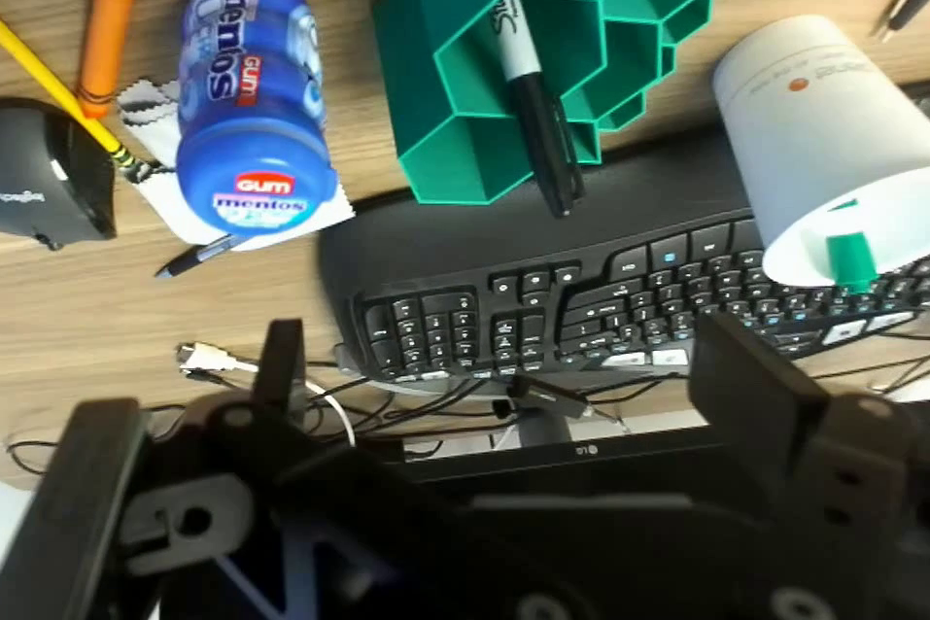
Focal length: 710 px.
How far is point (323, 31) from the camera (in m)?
0.306
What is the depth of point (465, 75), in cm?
23.8
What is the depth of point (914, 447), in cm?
10.9
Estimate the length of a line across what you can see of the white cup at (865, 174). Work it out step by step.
Real span ≈ 12.1 cm
Opposite edges: (821, 17), (893, 270)
Span in the image = √((893 − 821)² + (270 − 17)²) = 263 px
